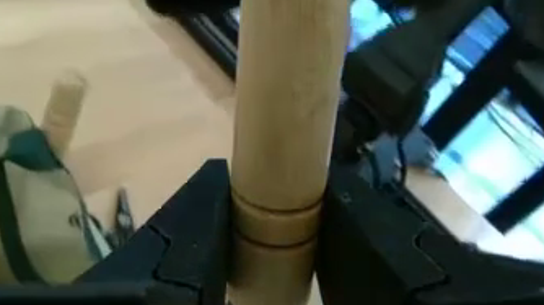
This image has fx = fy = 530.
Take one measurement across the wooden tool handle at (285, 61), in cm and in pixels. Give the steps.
Actual size ≈ 1.5 cm
Edge pixels: (240, 56), (342, 68)
Apparent size = √((342 − 240)² + (68 − 56)²) = 103 px
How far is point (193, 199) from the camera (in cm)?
8.4
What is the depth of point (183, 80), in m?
0.606
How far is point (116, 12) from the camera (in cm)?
65.3
